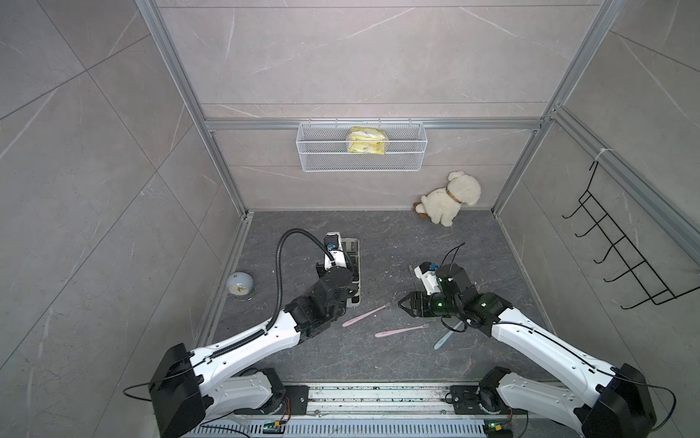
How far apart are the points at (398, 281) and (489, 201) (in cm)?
62.7
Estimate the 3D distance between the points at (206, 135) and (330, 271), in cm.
75.7
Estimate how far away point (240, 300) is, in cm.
95.0
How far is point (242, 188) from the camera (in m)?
1.184
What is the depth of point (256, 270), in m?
1.037
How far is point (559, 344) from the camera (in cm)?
47.3
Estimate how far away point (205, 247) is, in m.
1.003
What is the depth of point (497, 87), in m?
0.858
